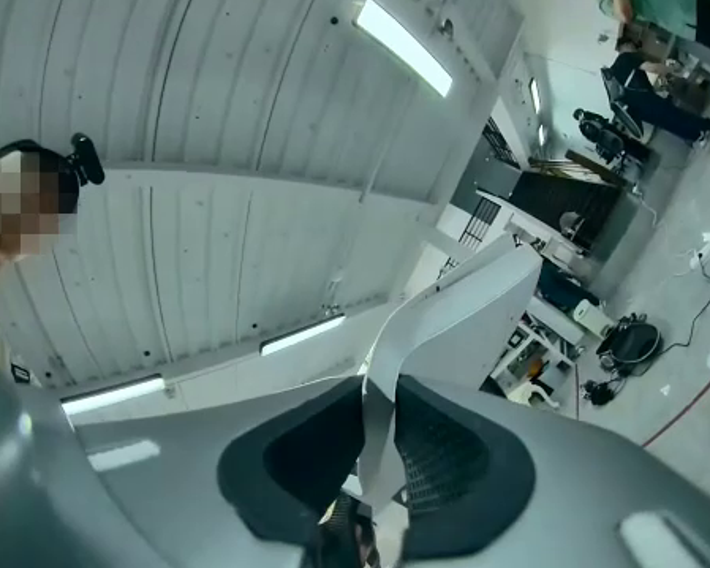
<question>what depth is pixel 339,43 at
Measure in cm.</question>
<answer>129.4 centimetres.</answer>
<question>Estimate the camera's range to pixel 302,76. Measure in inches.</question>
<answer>53.5 inches.</answer>
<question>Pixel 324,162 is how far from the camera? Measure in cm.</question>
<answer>197.6 centimetres.</answer>
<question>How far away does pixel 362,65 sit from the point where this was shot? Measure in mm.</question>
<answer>1520 millimetres.</answer>
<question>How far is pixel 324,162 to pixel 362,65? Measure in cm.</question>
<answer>89.5 centimetres.</answer>
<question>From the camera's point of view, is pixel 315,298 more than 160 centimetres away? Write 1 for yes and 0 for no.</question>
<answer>1</answer>
